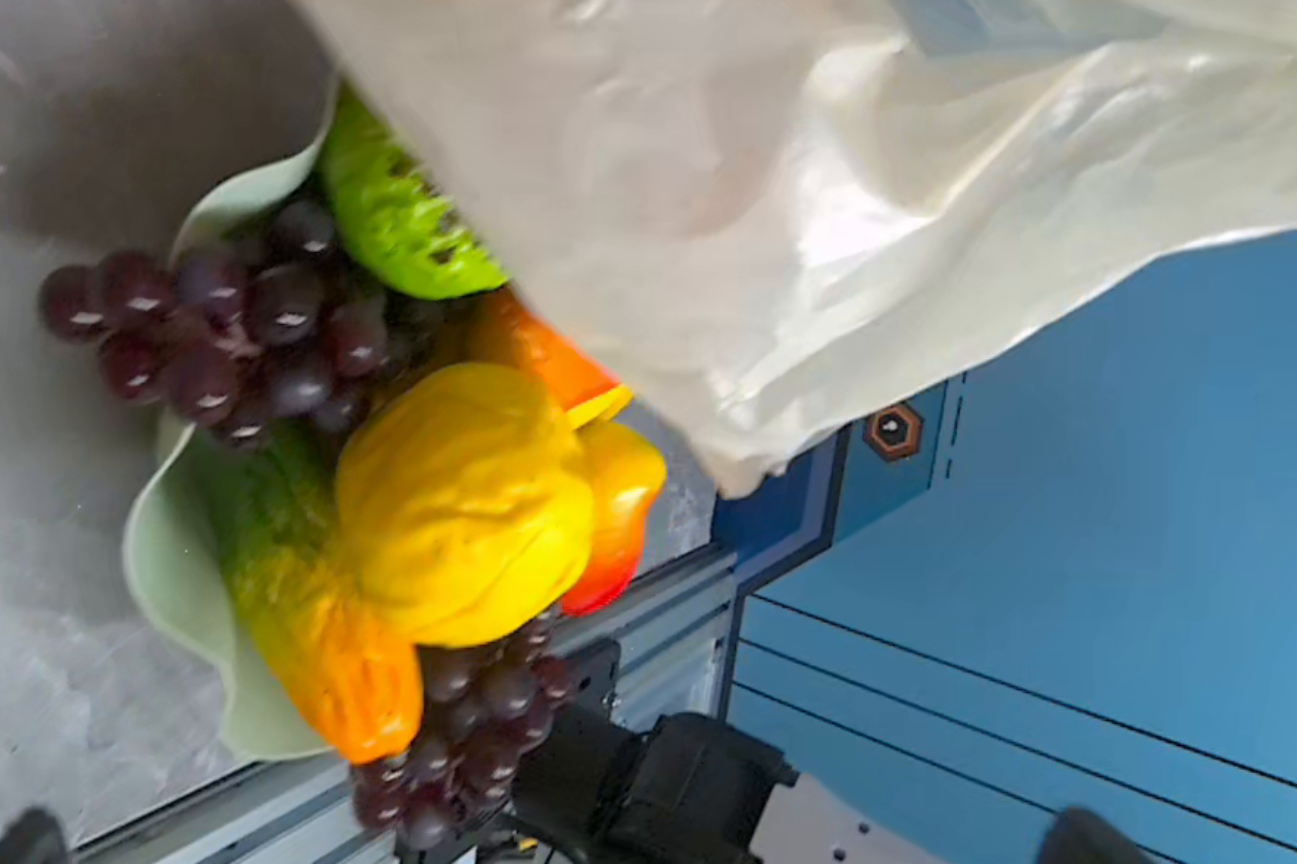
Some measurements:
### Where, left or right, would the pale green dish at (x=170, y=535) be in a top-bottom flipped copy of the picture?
left

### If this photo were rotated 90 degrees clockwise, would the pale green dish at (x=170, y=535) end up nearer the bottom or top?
top

